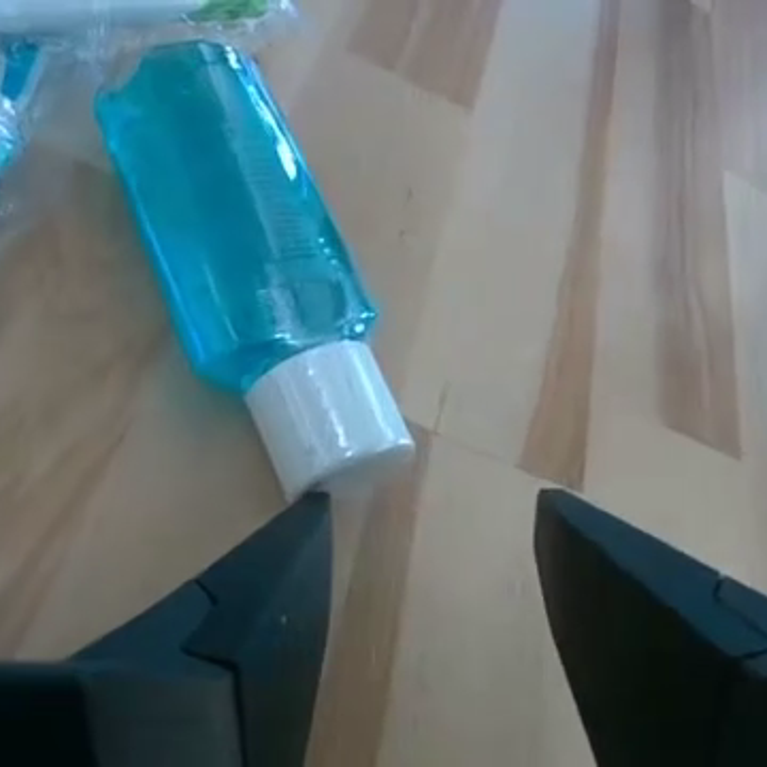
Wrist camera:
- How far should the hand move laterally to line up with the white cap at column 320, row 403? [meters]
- Left 0.020 m
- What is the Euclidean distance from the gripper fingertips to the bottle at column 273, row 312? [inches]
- 1.7 in
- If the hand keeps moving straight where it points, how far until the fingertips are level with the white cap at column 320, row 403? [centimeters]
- 0.7 cm
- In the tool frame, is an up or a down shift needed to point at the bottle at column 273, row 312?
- Up
